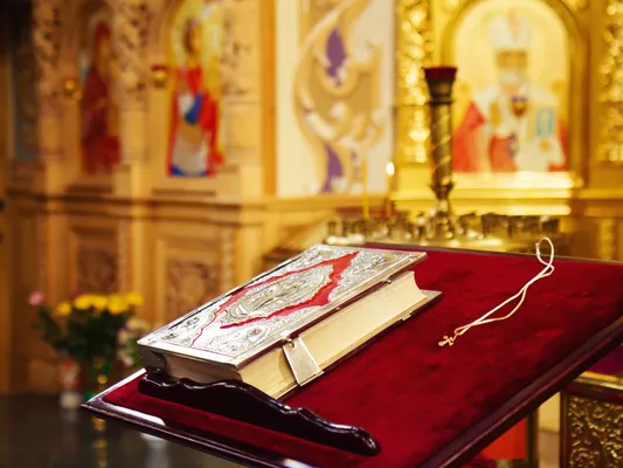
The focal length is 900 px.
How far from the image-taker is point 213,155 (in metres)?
4.53

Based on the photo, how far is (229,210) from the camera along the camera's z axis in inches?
167

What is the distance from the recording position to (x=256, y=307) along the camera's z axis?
123 cm

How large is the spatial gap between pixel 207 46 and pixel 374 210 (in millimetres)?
1190

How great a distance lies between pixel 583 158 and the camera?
4338 millimetres

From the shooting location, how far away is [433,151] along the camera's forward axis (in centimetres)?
243

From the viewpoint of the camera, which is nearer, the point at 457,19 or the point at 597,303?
the point at 597,303

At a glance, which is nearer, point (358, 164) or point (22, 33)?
point (358, 164)

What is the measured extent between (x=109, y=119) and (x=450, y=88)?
3.45 m

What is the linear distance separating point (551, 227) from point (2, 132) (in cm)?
446

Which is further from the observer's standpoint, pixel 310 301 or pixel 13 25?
pixel 13 25

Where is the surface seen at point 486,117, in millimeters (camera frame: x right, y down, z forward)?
(886, -588, 4564)

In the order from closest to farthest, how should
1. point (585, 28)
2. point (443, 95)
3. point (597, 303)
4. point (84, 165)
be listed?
point (597, 303) → point (443, 95) → point (585, 28) → point (84, 165)

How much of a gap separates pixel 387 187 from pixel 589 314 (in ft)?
11.8

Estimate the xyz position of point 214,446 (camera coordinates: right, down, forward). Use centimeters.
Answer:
(-11, 24, 103)

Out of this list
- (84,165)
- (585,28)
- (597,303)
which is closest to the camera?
(597,303)

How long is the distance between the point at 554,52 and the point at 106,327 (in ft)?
8.21

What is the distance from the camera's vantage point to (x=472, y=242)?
2731 mm

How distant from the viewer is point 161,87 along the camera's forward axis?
4885 millimetres

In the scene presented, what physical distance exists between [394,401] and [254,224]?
322cm

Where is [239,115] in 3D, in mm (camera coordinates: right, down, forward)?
(-337, -551, 4202)

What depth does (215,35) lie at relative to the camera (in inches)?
179

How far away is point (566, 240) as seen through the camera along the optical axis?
11.0ft
